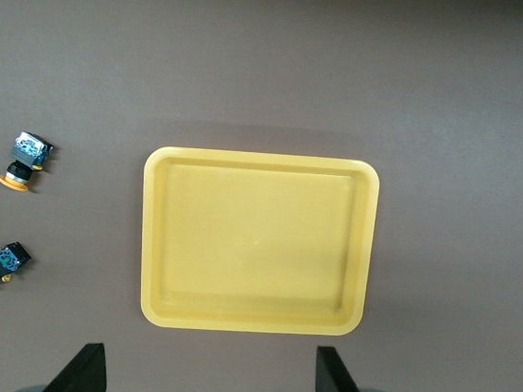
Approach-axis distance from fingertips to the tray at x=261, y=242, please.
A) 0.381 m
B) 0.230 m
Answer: A
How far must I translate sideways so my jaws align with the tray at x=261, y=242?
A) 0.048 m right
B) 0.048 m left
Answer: A
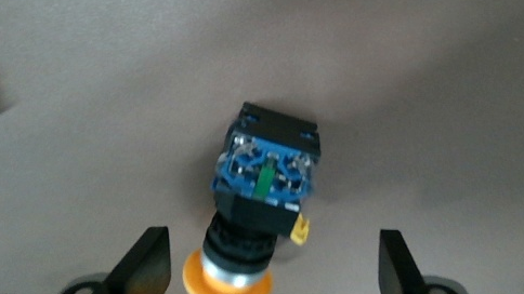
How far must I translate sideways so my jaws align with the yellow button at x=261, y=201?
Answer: 0.005 m left
